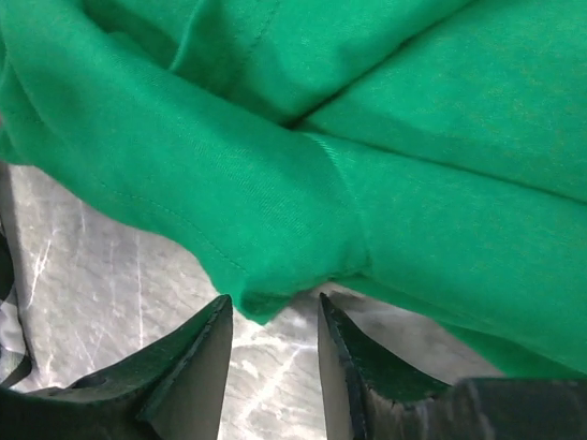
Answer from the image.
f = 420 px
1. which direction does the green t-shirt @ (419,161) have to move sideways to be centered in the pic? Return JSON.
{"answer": "left"}
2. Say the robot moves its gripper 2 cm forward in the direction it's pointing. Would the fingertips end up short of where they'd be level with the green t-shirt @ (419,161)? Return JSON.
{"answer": false}
